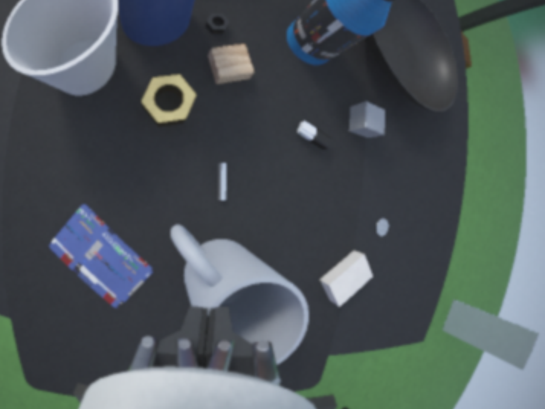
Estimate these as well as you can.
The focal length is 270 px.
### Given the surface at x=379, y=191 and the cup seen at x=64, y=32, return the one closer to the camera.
cup seen at x=64, y=32

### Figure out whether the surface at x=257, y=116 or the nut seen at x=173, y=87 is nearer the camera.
nut seen at x=173, y=87

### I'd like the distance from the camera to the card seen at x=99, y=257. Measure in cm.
20

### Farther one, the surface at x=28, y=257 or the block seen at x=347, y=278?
block seen at x=347, y=278

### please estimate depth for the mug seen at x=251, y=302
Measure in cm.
23

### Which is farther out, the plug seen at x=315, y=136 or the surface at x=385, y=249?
surface at x=385, y=249

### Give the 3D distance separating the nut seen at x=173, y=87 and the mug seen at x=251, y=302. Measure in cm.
20

